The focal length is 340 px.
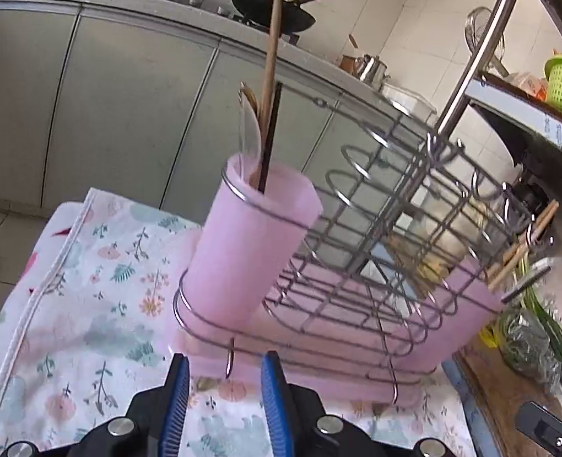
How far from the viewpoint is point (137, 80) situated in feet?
2.623

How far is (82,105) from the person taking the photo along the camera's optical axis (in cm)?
78.3

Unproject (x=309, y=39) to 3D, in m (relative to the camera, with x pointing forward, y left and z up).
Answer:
(1.360, -0.156, 0.853)

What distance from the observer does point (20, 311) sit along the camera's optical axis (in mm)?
196

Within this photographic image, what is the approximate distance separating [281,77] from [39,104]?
69.1cm

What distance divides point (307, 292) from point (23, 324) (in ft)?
0.851

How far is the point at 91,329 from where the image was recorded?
220mm

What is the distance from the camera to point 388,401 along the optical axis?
0.286m

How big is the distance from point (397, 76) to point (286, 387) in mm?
1522

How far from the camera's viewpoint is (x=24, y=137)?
2.507 feet

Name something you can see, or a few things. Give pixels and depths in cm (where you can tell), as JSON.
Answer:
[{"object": "wire rack", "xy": [368, 245]}, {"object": "floral cloth", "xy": [98, 300], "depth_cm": 25.2}]

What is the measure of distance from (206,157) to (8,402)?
908 millimetres

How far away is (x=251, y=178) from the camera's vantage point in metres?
0.184

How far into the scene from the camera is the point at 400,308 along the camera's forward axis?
0.467 m

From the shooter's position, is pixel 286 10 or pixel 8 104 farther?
pixel 286 10

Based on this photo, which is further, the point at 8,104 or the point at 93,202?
the point at 8,104

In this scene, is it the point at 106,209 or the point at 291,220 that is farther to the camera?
the point at 106,209

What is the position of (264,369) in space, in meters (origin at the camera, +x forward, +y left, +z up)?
(0.108, 0.005, -0.047)
